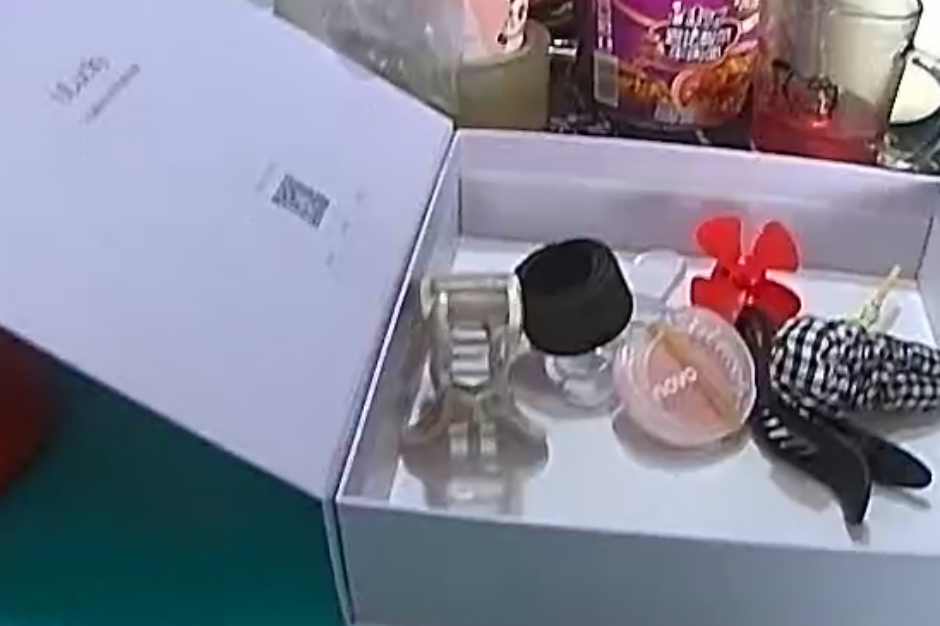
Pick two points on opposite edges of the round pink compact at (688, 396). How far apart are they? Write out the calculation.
Real size ≈ 5.6 cm
Edge pixels: (688, 306), (688, 451)
Size in pixels = 451 - 306 = 145 px
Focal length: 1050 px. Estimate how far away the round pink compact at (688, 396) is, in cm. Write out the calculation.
Depth = focal length · real size / size in pixels = 1050 · 5.6 / 145 = 40.6 cm
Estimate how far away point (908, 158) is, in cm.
52.8
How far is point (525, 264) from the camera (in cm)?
40.2
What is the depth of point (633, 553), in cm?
28.5
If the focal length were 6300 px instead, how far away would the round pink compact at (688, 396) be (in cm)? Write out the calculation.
Depth = focal length · real size / size in pixels = 6300 · 5.6 / 145 = 243.3 cm
